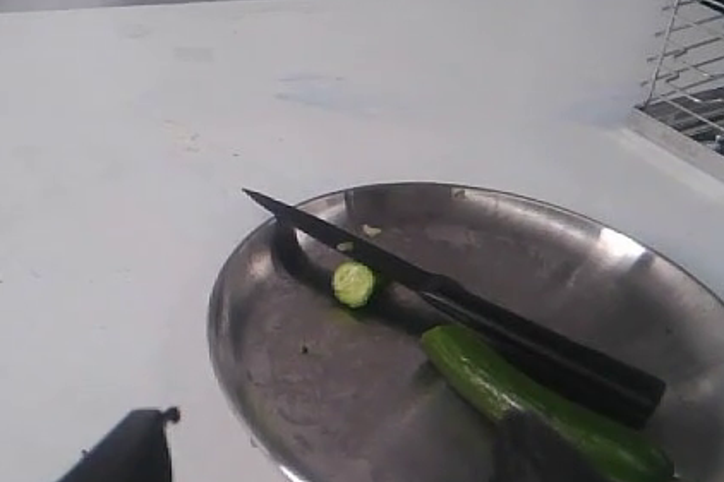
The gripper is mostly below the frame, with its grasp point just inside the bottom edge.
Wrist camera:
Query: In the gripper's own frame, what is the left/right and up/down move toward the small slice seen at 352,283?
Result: Go 1.2 cm right and 8.3 cm down.
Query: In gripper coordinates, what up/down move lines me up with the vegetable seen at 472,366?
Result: Shift 9.4 cm down.
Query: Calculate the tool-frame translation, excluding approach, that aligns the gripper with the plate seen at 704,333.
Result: It's 17.1 cm right and 10.1 cm down.
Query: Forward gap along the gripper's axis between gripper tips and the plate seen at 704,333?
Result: Approximately 24.7 cm.
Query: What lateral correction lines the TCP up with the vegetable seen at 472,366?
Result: I'd say 5.9 cm right.
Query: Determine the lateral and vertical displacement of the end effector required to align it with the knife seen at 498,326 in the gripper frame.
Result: You'd move 7.5 cm right and 9.2 cm down.
